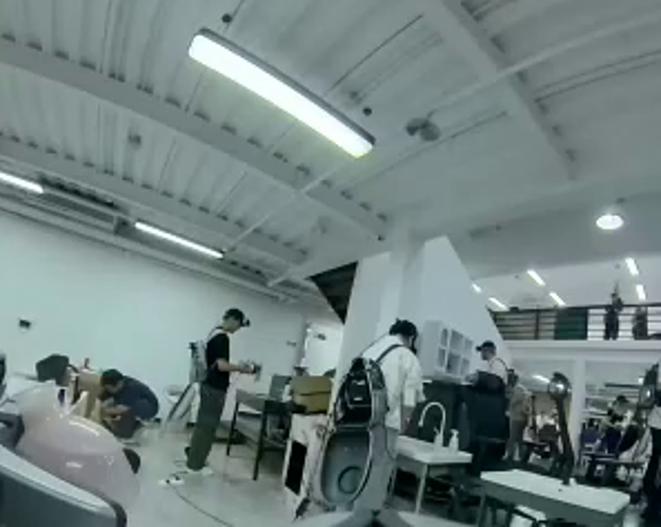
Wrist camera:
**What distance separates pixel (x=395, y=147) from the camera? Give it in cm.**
about 253.2 cm

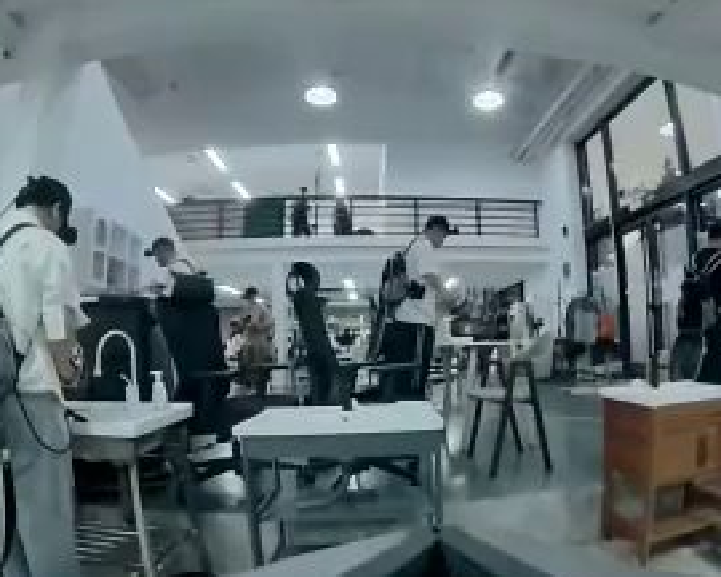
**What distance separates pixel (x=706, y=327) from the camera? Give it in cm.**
about 221.1 cm

